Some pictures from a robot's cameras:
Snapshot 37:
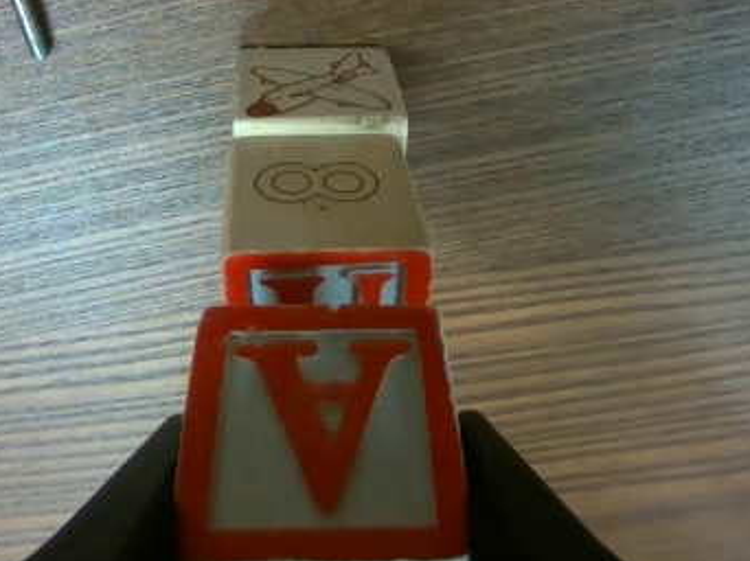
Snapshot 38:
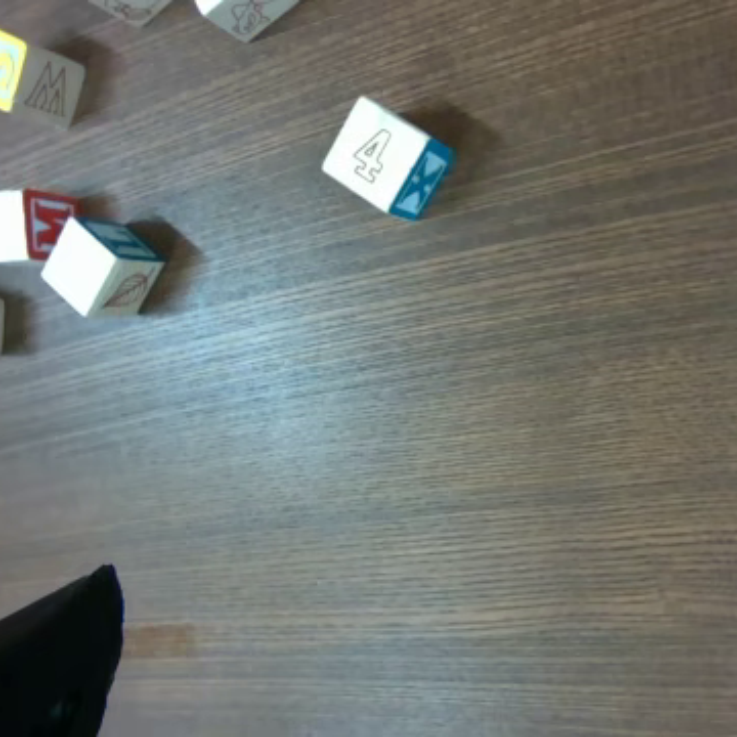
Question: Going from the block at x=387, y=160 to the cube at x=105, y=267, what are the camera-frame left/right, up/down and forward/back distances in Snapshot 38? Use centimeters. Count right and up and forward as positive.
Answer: (-11.8, -3.0, 4.0)

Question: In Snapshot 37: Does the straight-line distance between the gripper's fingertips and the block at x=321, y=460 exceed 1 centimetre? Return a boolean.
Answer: True

